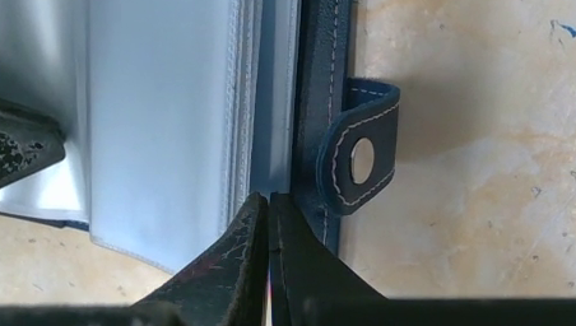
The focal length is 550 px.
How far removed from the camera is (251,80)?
0.139 m

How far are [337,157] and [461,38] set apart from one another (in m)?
0.048

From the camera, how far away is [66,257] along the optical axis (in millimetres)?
208

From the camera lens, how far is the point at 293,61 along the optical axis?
13.9 cm

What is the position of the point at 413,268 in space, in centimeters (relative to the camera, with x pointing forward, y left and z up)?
(15.8, -3.6, -3.0)

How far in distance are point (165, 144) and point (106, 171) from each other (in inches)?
1.02

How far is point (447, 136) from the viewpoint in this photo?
0.473ft

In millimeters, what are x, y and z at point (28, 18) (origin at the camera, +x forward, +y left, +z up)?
(172, 82, 46)

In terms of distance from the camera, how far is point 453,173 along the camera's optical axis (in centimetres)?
14.7

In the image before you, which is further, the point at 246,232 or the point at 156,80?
the point at 156,80

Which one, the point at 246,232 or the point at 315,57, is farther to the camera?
the point at 315,57

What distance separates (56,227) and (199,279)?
0.452 feet

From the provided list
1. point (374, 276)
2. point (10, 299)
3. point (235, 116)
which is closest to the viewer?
point (235, 116)

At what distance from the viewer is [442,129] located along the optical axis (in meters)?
0.144

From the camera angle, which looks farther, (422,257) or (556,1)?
(422,257)

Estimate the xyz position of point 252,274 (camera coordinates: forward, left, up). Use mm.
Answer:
(93, 6, -18)

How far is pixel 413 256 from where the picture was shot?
157mm

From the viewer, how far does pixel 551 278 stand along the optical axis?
14.5 cm

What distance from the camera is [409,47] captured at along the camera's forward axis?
141 millimetres

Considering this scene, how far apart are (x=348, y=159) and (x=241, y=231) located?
2.8cm

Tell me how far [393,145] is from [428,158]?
14 millimetres

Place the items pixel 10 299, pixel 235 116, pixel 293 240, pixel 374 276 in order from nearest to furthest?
pixel 293 240, pixel 235 116, pixel 374 276, pixel 10 299

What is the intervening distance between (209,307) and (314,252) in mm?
29
